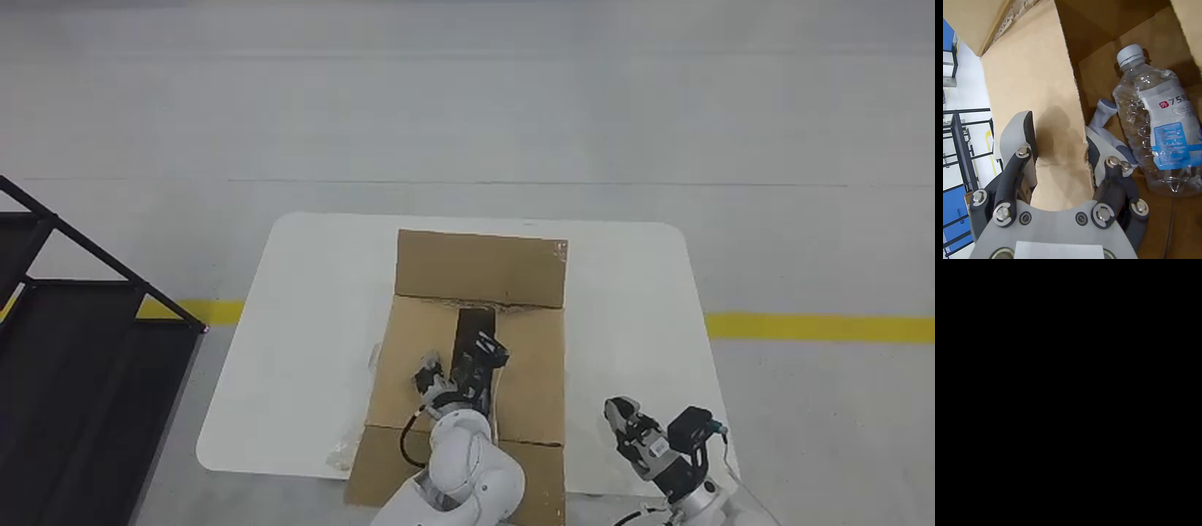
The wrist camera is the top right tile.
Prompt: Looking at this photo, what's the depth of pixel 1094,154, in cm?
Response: Close to 10.0cm.

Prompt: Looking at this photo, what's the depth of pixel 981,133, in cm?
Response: Close to 245.0cm.

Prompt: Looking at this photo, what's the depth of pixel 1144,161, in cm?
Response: Close to 19.3cm.

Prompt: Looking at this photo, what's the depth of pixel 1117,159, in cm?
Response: Close to 9.0cm.

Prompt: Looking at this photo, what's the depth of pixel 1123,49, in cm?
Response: Close to 18.2cm.

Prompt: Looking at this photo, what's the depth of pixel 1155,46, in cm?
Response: Close to 17.9cm.

